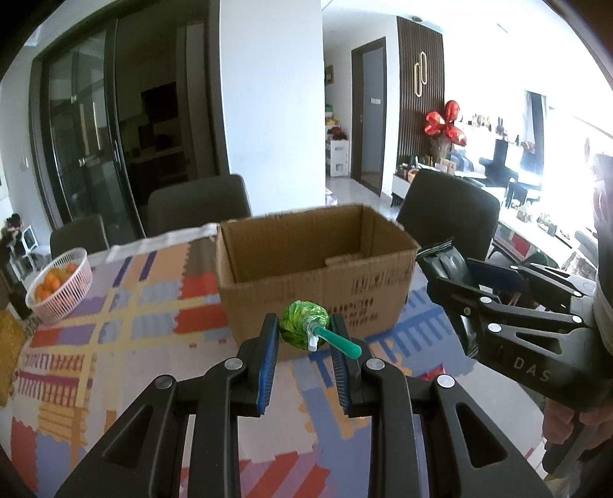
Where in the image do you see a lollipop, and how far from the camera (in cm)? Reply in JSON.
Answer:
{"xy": [305, 324], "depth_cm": 10.6}

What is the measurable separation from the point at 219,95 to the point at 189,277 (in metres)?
1.113

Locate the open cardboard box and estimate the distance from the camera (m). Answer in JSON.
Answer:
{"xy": [314, 284], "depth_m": 0.232}

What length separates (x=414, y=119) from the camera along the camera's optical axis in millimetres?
2031

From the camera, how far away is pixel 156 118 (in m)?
2.378

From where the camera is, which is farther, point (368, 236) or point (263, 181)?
point (263, 181)

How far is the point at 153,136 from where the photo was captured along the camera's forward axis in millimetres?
2531

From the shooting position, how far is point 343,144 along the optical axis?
3.273 metres

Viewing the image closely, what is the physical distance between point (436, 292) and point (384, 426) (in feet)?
0.372

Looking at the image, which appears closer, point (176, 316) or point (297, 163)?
point (176, 316)

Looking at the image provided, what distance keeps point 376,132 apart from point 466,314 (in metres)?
3.562

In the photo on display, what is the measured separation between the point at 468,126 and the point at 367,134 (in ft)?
5.109

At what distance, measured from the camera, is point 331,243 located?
0.388 m

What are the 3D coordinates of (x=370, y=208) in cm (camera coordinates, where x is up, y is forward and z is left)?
(8.1, 35.3, -10.5)

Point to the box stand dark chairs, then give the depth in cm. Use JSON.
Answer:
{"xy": [199, 207], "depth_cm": 73.5}

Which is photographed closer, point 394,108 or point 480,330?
point 480,330

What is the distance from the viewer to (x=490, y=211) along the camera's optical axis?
0.545 meters

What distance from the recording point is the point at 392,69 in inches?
70.71

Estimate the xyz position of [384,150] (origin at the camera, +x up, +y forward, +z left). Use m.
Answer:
(1.311, 2.469, -0.960)

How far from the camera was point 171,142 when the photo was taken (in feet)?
8.652
